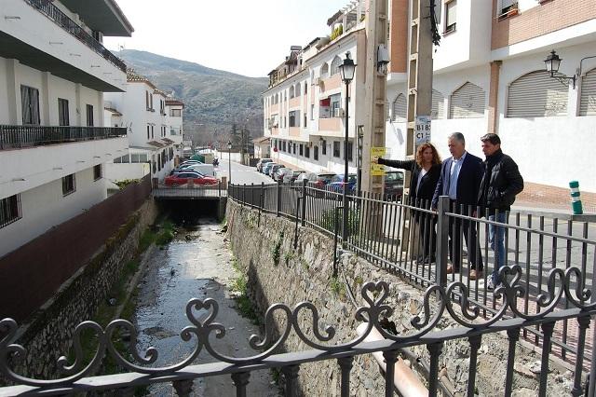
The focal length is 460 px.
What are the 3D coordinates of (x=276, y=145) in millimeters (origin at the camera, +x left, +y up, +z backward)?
(2760, 6635, -58469)

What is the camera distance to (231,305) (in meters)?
14.6

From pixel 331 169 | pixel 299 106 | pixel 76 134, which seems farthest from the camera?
pixel 299 106

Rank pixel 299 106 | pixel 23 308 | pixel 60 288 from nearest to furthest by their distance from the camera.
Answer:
pixel 23 308 → pixel 60 288 → pixel 299 106

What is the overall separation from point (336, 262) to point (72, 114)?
15.0 metres

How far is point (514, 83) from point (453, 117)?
3.68 m

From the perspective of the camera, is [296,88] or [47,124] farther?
[296,88]

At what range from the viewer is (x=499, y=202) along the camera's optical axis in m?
5.63

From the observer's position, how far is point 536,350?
380cm

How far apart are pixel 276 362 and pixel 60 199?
1697 cm

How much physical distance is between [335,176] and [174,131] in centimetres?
4026

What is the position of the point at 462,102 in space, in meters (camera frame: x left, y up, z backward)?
(-6.80, 3.95, -19.19)

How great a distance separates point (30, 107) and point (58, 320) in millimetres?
7828

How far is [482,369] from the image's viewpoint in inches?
165

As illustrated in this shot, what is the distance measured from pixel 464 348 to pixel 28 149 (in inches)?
422

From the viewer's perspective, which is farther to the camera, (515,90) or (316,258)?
(515,90)

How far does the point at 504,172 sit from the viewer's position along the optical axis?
5.62 m

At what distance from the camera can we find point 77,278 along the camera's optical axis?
37.2 feet

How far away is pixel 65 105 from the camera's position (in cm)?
1781

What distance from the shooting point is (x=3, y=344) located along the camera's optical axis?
1512mm

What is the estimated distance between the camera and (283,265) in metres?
11.2

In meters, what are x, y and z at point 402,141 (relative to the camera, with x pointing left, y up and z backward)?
(-5.46, 2.98, -24.16)

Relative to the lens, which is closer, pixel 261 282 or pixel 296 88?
pixel 261 282
